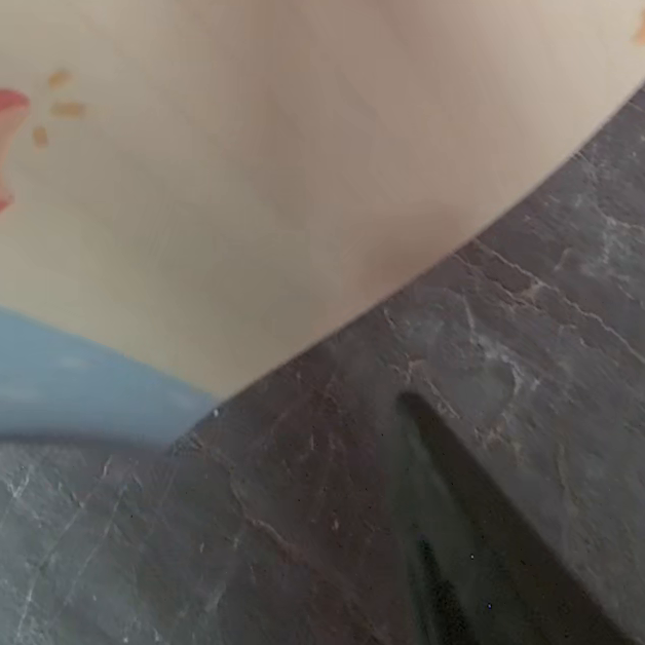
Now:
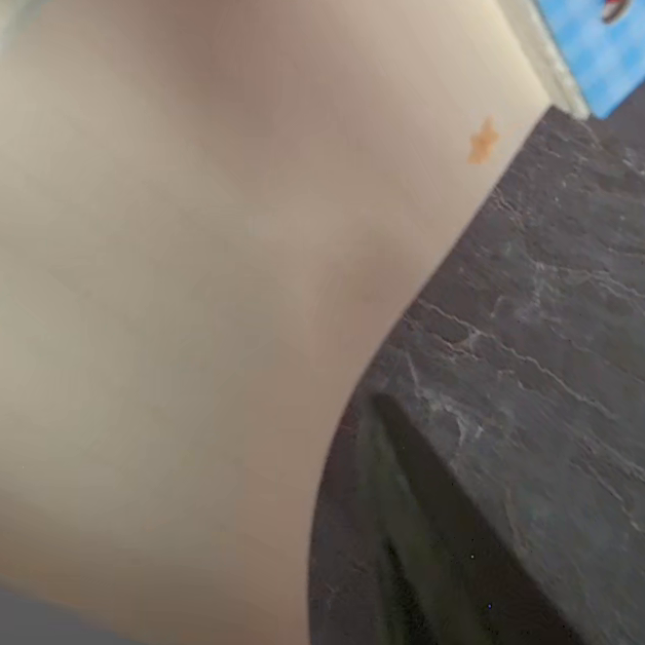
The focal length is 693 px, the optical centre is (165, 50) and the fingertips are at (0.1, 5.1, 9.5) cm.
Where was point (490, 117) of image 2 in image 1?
out of view
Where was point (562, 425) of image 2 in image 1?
[623, 387]
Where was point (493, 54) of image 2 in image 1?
out of view
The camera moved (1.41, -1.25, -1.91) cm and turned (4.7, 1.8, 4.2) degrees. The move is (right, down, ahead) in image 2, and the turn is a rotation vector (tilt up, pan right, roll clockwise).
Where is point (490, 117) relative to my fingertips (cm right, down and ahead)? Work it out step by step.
Same point in image 1: out of view, so can't triangulate
Depth ~ 11.9 cm
Right of the camera = (x - centre x) * depth / focal length = (490 - 165) * 11.9 / 693 = 5.6 cm
Down from the camera = (y - centre y) * depth / focal length = (117 - 50) * 11.9 / 693 = 1.2 cm
Offset = (right, down, depth) - fingertips = (5.6, 1.2, 11.9) - (0.1, 5.1, 9.5) = (5.5, -3.9, 2.4) cm
Between the fingers? no
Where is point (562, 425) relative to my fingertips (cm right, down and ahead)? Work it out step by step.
Same point in image 1: (623, 387)
Lens distortion: small
Without the rotation = (623, 387) rotated by (-4.7, -1.8, -4.2) degrees = (637, 417)
Shift in x = 637 - 562 = 75 px
Pixels from centre = 637 - 165 = 472 px
Depth = (focal length * move right - pixels from centre * move ahead) / shift = (693 * 1.41 - 472 * (-1.91)) / 75 = (977.13 - (-901.52)) / 75 = 1878.65 / 75 = 25.0 cm
Right of the camera ~ 14.3 cm
Down from the camera ~ 12.6 cm
Offset = (right, down, depth) - fingertips = (14.3, 12.6, 25.0) - (0.1, 5.1, 9.5) = (14.2, 7.5, 15.5) cm
Between the fingers? no
